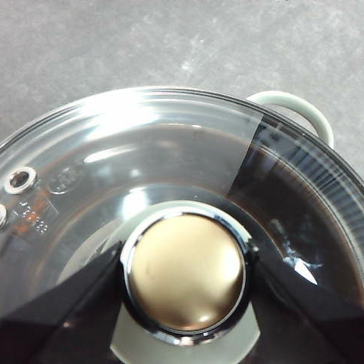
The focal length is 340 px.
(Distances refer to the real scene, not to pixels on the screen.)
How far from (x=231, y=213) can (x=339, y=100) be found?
0.827 ft

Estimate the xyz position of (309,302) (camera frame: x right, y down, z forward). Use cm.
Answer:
(3.1, 3.0, 8.5)

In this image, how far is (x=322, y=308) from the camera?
8.2 centimetres

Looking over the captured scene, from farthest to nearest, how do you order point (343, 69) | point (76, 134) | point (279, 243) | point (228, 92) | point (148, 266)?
point (343, 69)
point (228, 92)
point (279, 243)
point (76, 134)
point (148, 266)

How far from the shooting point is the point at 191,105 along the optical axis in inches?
8.72

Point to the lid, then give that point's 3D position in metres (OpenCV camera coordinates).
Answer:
[165,152], at (-0.011, -0.020, 0.225)

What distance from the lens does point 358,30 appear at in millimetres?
451

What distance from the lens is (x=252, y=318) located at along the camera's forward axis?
0.435 feet

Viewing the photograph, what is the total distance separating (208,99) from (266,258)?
13.4 centimetres

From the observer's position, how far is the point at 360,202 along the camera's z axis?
7.67 inches

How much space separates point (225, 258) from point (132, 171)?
0.123m

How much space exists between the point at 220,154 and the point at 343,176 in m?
0.075

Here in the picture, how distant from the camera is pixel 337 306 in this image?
8.2 cm

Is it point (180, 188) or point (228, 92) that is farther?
point (228, 92)

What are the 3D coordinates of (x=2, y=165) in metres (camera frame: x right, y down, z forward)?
(-0.097, -0.009, 0.188)

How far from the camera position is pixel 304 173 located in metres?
0.211

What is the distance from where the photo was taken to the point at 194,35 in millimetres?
427

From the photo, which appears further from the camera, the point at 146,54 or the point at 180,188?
the point at 146,54
